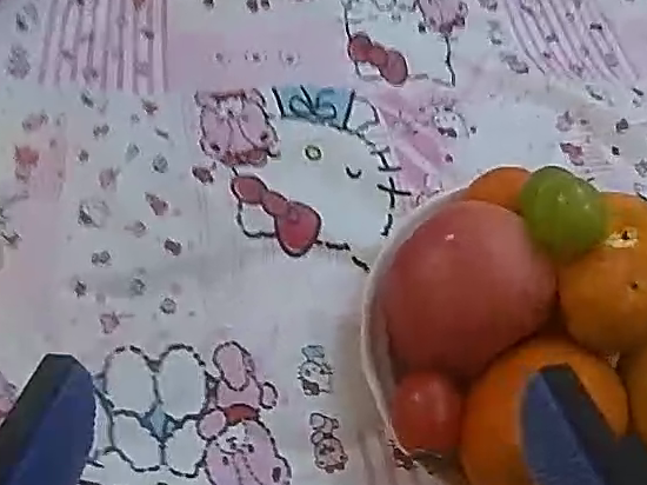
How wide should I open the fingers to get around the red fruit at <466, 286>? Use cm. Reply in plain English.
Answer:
That'd be about 7.4 centimetres.
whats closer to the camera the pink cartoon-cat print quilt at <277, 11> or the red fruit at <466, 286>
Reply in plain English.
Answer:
Going with the red fruit.
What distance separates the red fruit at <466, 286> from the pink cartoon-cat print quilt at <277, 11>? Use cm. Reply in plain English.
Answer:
roughly 27.7 centimetres
